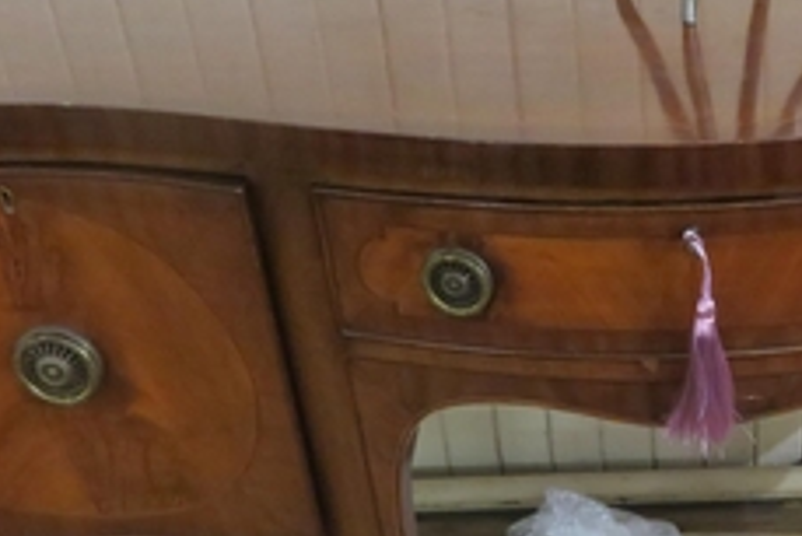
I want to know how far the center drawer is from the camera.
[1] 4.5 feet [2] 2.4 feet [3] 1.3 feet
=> [1] 4.5 feet
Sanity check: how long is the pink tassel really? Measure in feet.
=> 0.5 feet
